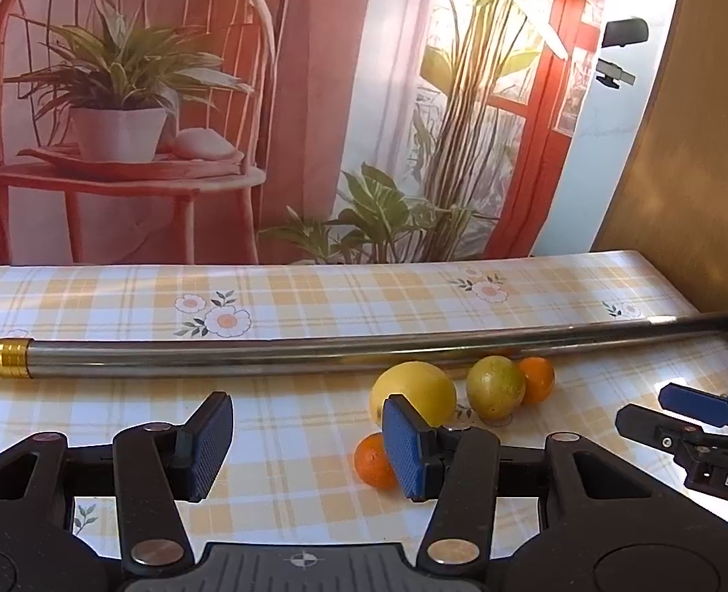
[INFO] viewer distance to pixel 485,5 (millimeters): 620
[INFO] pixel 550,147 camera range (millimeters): 786
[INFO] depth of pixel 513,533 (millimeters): 297
